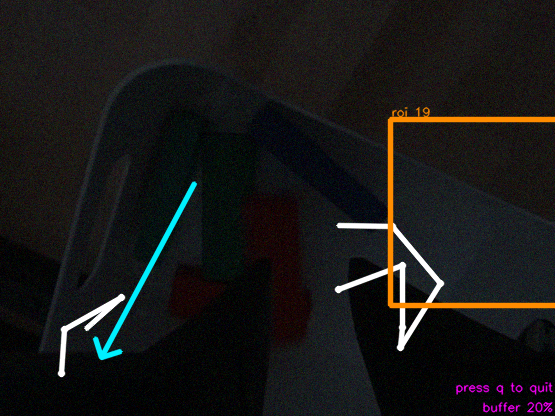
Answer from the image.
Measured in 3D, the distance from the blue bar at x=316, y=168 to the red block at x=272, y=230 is 3.9 centimetres.
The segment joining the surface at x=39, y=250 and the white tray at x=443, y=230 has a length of 22.5 centimetres.
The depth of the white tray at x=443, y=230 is 20.9 centimetres.
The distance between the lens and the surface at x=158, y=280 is 20.5 centimetres.
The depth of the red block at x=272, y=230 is 18.2 centimetres.
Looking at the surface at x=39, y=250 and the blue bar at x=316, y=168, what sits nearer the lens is the blue bar at x=316, y=168.
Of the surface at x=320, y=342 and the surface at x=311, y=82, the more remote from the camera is the surface at x=320, y=342.
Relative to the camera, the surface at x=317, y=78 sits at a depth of 17.9 centimetres.
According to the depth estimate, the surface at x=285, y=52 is 17.4 centimetres from the camera.
